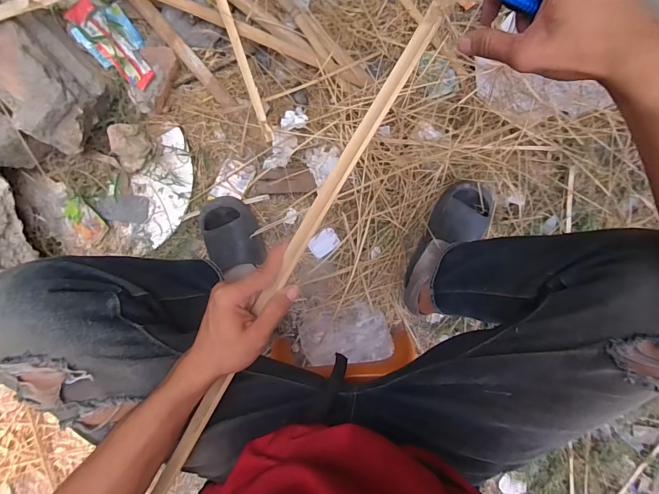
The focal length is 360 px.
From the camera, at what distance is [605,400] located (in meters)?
0.338

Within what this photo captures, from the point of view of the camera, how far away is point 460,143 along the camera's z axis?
2.439ft

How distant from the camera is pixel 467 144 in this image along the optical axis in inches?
28.25

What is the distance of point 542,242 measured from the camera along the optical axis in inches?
18.63

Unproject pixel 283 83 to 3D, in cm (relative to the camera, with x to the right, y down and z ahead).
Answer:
(-9.9, -35.3, 77.0)

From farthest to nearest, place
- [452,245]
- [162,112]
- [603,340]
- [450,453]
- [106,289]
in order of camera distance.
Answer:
[162,112] → [452,245] → [450,453] → [106,289] → [603,340]

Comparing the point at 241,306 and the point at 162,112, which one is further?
the point at 162,112

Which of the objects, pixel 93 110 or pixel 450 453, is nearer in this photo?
pixel 450 453

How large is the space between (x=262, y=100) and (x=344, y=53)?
0.658ft

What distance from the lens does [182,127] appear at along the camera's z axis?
768 millimetres

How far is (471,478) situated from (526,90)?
0.697 meters

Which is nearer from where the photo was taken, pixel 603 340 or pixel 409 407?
pixel 603 340

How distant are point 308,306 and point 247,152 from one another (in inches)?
14.62

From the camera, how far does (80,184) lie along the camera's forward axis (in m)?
0.767

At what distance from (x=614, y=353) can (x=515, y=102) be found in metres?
0.601

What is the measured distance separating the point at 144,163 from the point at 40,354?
21.17 inches

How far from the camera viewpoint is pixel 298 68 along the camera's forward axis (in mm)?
764

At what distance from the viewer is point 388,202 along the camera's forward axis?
76.6 cm

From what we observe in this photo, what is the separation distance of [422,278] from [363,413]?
0.965ft

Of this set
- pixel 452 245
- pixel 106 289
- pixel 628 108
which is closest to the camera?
pixel 628 108

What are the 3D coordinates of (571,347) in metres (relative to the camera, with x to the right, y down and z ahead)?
(0.231, 0.096, 0.341)

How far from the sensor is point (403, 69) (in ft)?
1.111

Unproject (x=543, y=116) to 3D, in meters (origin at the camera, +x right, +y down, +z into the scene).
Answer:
(0.442, -0.269, 0.737)
